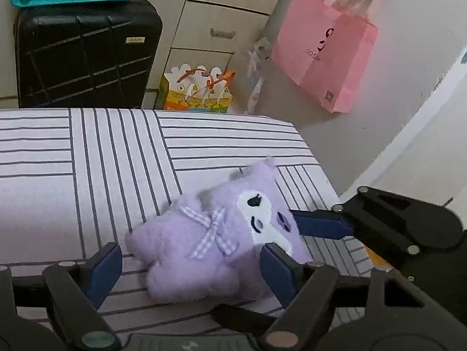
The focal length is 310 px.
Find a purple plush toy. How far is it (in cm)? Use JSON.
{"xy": [199, 250], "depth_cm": 15.2}
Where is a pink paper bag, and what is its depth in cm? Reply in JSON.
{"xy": [325, 42], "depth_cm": 74.6}
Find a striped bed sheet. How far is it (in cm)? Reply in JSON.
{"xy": [24, 190], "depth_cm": 17.8}
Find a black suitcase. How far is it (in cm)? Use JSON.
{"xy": [80, 55], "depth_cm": 66.1}
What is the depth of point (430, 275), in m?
0.12
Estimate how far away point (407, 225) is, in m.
0.16
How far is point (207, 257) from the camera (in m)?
0.15
